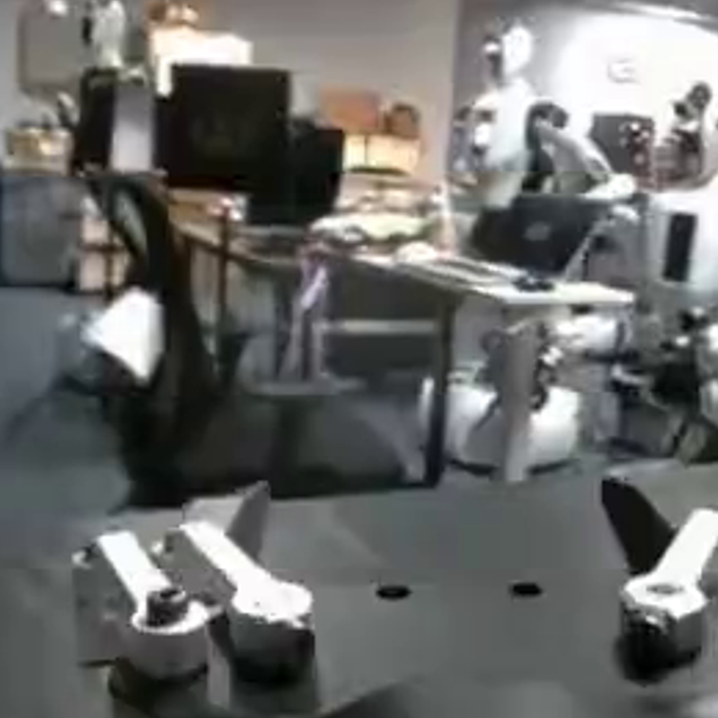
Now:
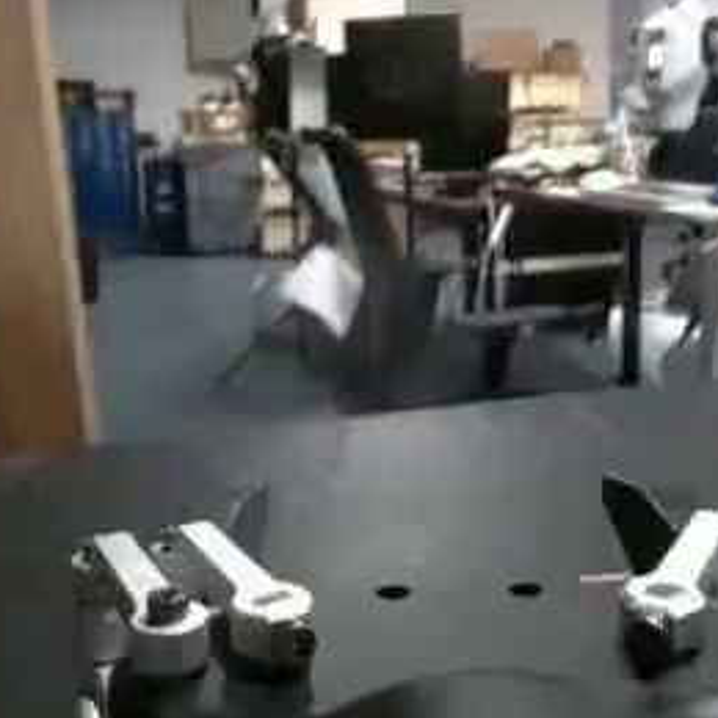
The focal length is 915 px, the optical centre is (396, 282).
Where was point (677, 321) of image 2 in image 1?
[486, 396]
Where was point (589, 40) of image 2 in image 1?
[430, 108]
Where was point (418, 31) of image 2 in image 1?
[244, 85]
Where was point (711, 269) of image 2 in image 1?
[514, 352]
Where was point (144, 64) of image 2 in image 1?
out of view
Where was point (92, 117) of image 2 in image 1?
out of view
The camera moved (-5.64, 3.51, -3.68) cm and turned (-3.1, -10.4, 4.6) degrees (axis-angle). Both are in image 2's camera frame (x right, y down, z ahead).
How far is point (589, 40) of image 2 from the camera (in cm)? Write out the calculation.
Same point in image 1: (430, 108)
Lens distortion: small
With the camera's turn undone = (430, 108) rotated by (3.1, 10.4, -4.6) degrees = (584, 42)
Parallax in x = 584 - 589 = -5 px, too small to triangulate
Estimated depth: about 671.6 cm
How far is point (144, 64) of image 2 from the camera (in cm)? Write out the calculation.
Same point in image 1: out of view, so can't triangulate
Estimated depth: about 683.2 cm
